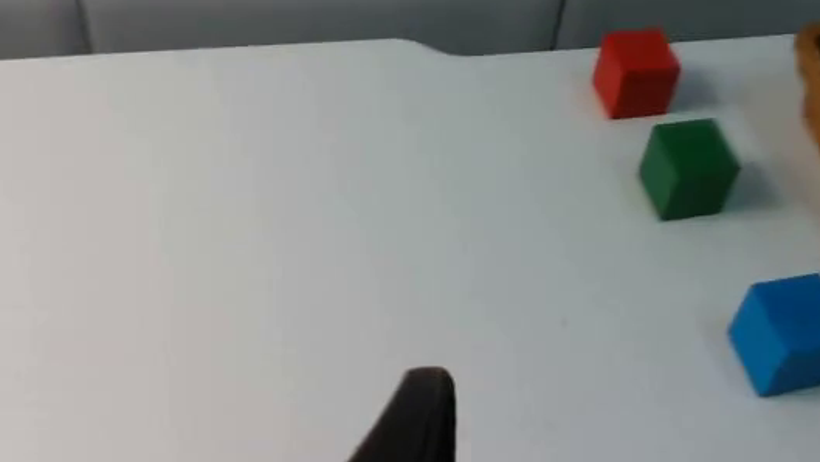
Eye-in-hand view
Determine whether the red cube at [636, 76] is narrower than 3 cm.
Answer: No.
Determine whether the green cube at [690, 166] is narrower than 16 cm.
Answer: Yes.
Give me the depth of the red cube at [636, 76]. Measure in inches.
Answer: 28.8 in.
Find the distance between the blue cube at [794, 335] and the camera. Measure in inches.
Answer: 22.2 in.
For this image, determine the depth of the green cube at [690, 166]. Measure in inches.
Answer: 25.9 in.
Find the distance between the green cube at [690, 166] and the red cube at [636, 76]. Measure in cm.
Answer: 10.5 cm.
